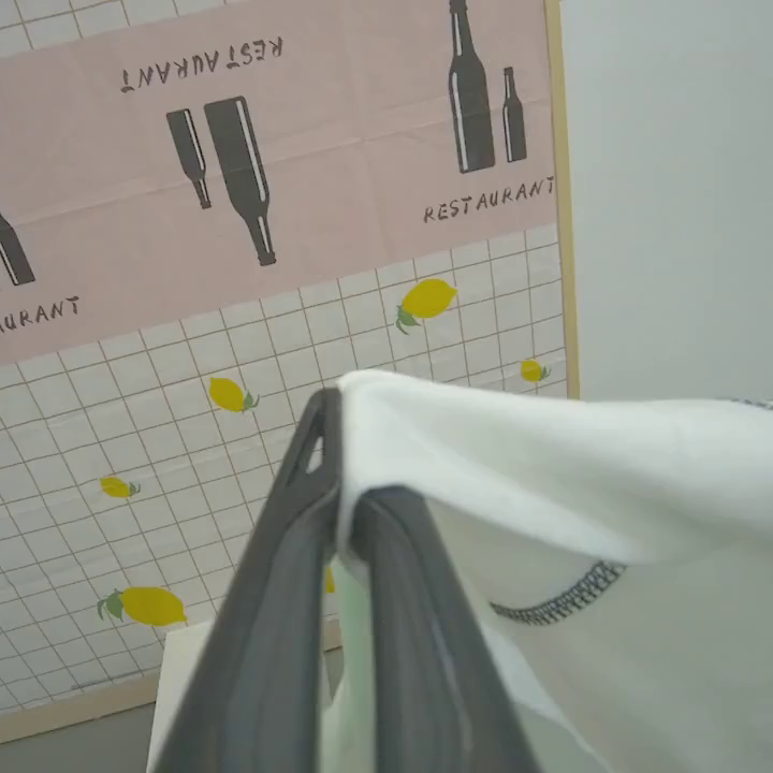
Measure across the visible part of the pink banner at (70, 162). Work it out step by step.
Actual span ≈ 29.9 cm
Endpoints: (41, 52), (116, 332)
Span in pixels = √((116 − 41)² + (332 − 52)²) = 290 px
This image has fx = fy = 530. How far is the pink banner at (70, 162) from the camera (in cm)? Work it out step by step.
Depth = focal length × actual span / span in pixels = 530 × 29.9 / 290 = 54.6 cm
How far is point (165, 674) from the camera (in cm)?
74.9
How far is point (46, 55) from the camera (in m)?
0.521
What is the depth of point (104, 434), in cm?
67.4
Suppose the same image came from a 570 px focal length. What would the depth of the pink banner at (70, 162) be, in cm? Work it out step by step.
Depth = focal length × actual span / span in pixels = 570 × 29.9 / 290 = 58.8 cm
